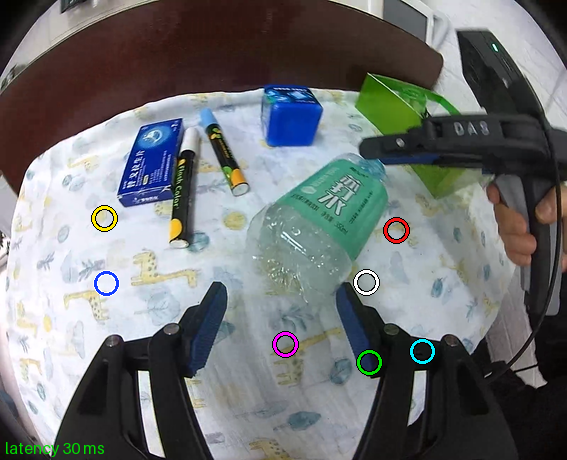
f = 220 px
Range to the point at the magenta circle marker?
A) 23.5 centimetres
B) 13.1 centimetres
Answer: B) 13.1 centimetres
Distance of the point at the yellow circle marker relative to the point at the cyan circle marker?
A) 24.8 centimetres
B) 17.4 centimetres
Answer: A) 24.8 centimetres
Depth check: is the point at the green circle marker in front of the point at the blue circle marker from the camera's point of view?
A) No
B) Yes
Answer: B) Yes
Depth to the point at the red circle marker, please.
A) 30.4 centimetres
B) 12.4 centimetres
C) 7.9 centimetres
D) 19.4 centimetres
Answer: D) 19.4 centimetres
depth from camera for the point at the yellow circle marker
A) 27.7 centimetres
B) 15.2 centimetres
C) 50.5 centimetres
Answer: B) 15.2 centimetres
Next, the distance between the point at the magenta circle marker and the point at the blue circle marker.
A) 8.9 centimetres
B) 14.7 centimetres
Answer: B) 14.7 centimetres
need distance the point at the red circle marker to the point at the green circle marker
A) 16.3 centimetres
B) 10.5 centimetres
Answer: A) 16.3 centimetres
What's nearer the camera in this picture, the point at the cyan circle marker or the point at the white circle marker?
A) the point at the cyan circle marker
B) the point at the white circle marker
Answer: A) the point at the cyan circle marker
